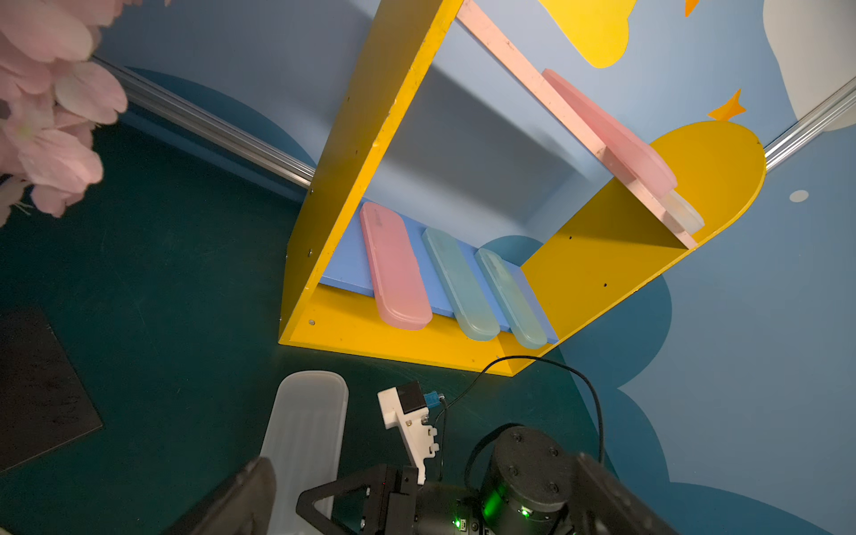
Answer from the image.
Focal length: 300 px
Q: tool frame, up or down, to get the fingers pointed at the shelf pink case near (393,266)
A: down
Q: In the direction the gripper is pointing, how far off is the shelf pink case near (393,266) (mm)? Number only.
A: 303
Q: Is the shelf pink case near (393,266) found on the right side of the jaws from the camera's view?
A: no
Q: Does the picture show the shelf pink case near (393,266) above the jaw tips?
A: yes
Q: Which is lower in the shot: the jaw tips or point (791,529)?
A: point (791,529)
